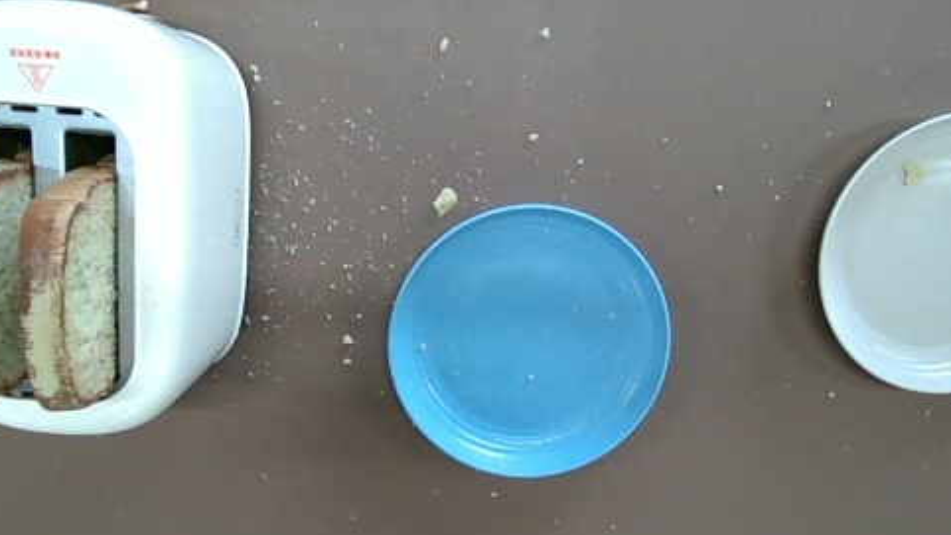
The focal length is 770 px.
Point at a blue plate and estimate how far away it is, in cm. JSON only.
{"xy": [529, 342], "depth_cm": 55.5}
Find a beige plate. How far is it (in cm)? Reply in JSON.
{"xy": [934, 249], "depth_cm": 54.4}
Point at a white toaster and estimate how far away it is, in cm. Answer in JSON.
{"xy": [184, 156], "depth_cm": 38.6}
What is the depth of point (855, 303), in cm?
54.6
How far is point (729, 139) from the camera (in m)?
0.531
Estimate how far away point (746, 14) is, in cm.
51.3
